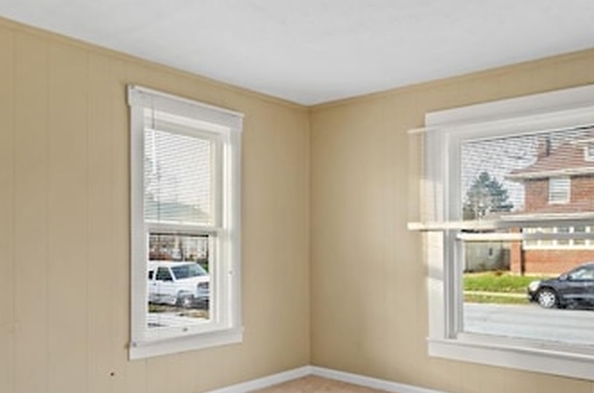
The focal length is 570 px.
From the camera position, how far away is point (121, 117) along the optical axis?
382 centimetres

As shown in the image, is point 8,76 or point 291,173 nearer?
point 8,76

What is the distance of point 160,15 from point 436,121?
210cm

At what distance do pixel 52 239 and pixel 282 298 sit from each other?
2.01 meters

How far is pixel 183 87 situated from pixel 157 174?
0.67 metres

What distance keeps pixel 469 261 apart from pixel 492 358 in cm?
73

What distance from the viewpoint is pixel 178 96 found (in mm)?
4141

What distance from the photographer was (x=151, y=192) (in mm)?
3981

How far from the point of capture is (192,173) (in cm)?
429

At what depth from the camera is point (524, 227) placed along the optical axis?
379 centimetres

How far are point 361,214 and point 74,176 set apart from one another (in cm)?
223

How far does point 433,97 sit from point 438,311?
1.60 meters

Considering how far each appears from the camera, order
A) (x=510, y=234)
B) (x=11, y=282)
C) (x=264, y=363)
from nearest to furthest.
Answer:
(x=11, y=282) < (x=510, y=234) < (x=264, y=363)

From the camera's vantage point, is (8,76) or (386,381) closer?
(8,76)

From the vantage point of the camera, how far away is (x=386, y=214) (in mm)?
4548

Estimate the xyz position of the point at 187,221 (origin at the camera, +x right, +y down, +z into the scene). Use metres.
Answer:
(-0.79, 0.20, 4.21)

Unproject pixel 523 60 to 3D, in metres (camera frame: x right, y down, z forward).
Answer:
(1.50, -0.89, 3.80)

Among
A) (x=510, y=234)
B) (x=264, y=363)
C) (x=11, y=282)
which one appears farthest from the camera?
(x=264, y=363)

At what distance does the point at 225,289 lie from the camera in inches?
175

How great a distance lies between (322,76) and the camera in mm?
4232

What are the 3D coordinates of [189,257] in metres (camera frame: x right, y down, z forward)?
(-0.79, 0.46, 4.25)

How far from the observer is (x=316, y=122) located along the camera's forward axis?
16.8 feet

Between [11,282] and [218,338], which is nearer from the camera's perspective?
[11,282]
